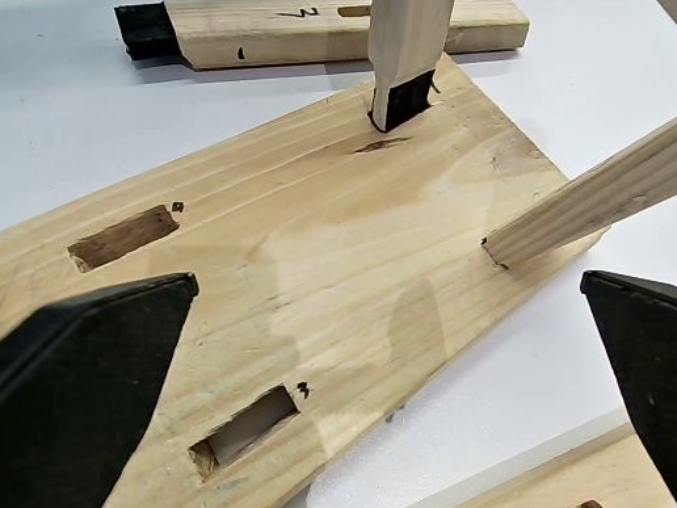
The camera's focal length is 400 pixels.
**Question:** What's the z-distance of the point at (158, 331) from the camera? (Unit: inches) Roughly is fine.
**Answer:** 3 in.

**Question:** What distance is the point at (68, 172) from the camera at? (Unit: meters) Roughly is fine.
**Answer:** 0.21 m.

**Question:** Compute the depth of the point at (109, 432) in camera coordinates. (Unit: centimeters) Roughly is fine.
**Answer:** 7 cm.

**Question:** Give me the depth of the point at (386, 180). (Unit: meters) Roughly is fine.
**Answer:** 0.19 m.

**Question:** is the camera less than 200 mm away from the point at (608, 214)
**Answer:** Yes.

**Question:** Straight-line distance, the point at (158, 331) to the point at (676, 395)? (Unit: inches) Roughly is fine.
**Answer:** 4 in.

